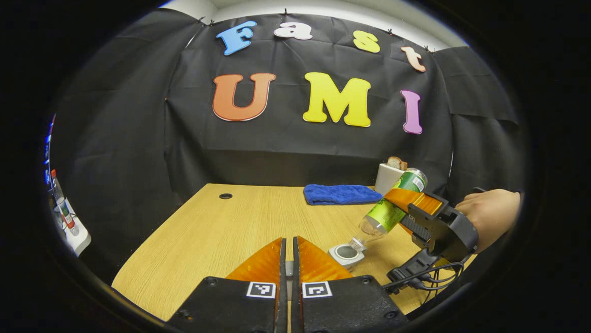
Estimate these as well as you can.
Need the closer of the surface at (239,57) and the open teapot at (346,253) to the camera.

The open teapot at (346,253).

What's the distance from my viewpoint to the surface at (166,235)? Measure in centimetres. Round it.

27 centimetres.

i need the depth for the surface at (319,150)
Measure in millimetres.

723 millimetres.

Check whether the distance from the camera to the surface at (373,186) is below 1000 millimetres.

Yes.

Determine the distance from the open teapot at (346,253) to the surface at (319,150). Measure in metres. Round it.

0.55 metres.

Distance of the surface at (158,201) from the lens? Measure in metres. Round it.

0.57 metres.

